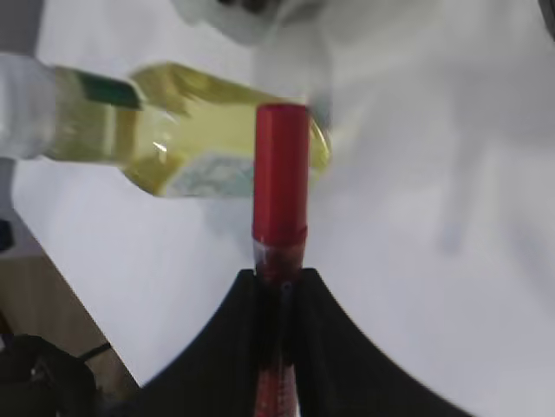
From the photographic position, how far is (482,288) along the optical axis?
243mm

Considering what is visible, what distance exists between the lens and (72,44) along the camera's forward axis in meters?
0.531

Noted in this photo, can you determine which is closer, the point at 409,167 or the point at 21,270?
the point at 409,167

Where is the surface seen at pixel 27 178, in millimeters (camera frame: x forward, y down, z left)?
(633, -21, 372)

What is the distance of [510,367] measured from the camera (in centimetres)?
23.4

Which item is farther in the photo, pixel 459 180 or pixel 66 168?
pixel 66 168

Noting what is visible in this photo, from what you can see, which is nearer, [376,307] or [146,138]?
[146,138]

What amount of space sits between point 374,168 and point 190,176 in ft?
0.414

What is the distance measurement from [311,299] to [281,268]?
0.012m

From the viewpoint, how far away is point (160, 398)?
0.064 m

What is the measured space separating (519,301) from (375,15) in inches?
7.59

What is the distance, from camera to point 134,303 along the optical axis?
46.1cm

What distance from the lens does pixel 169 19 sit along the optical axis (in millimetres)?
411

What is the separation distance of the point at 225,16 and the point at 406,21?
0.122 m

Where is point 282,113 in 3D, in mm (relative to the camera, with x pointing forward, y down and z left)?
(97, -18, -1)

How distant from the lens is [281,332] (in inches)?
4.31

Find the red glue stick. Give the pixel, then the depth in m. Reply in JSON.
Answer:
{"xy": [281, 183], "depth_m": 0.100}

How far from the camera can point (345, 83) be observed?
29.5cm
